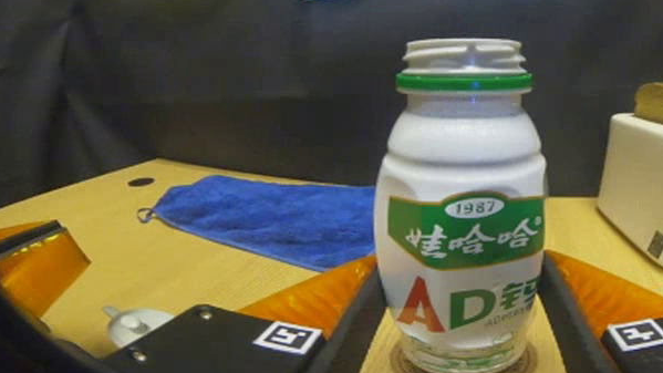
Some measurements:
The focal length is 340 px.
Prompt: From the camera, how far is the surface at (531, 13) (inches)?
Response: 11.8 inches

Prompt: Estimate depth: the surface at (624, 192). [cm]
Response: 26.5 centimeters

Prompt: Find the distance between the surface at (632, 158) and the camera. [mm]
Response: 246 millimeters

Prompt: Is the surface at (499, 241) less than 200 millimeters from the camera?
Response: yes

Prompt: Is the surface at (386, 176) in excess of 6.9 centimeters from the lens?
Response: yes

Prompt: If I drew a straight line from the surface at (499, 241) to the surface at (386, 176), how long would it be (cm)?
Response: 4.2 centimeters

